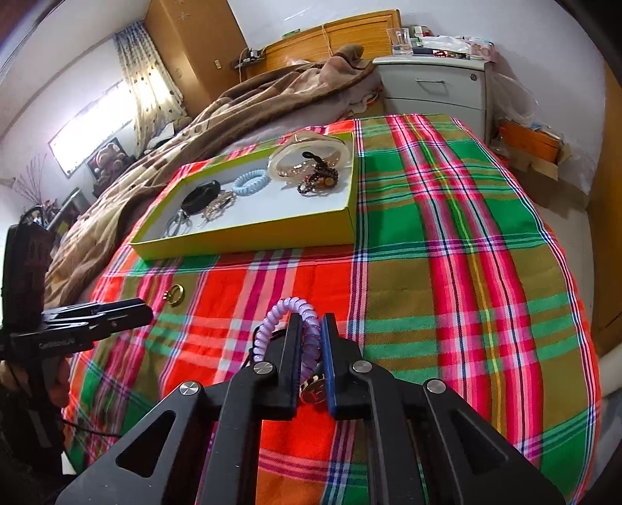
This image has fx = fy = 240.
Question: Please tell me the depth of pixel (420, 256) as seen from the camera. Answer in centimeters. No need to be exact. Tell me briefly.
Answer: It's about 15 cm away.

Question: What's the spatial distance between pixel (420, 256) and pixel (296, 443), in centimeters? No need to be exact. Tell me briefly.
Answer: Best guess: 14 cm.

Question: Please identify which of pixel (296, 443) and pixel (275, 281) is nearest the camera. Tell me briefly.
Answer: Pixel (296, 443) is nearer the lens.

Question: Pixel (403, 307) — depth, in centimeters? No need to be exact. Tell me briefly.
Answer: It's 13 cm away.

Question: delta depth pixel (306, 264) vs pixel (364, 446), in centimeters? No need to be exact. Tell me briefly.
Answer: Roughly 9 cm.

